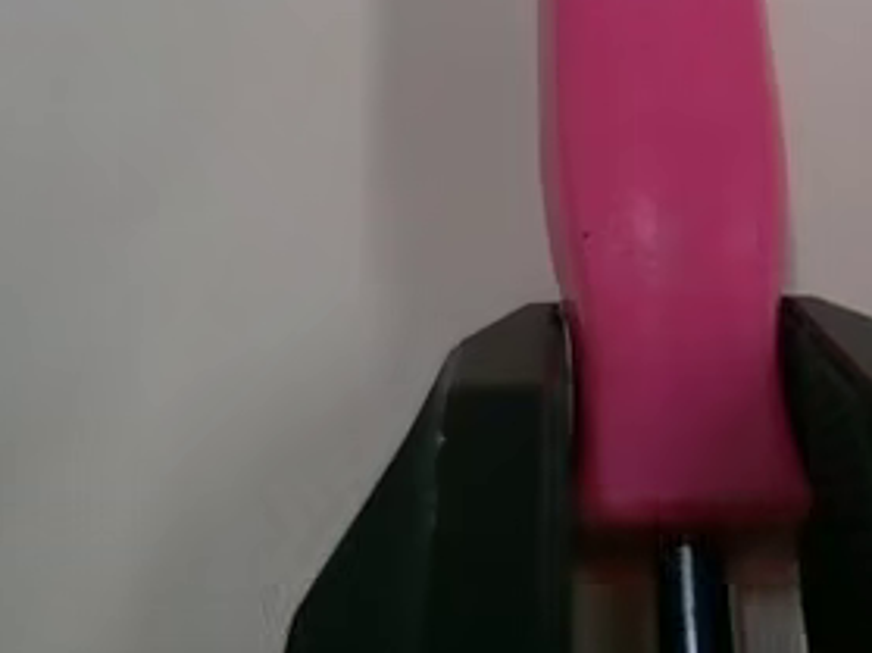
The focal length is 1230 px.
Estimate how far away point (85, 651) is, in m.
0.10
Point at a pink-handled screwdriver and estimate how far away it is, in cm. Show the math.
Pixel: (657, 235)
Edge pixels: (578, 346), (777, 332)
Apparent span = √((777 - 578)² + (346 - 332)²) = 199 px
True span ≈ 1.5 cm
Distance = focal length × true span / apparent span = 1230 × 1.5 / 199 = 9.3 cm
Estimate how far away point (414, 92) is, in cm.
13.4
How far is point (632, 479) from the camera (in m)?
0.08
